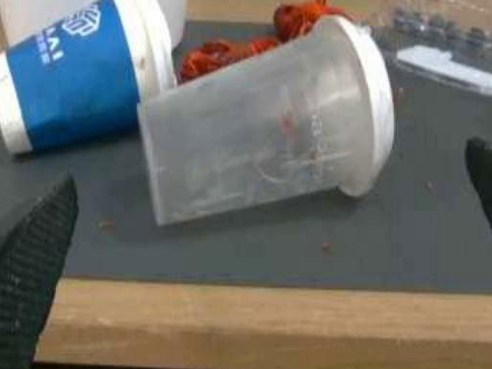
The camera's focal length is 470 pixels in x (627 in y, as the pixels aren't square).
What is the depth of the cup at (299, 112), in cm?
27.1
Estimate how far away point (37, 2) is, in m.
0.423
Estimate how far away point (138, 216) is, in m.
0.298
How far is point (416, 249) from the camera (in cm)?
27.9
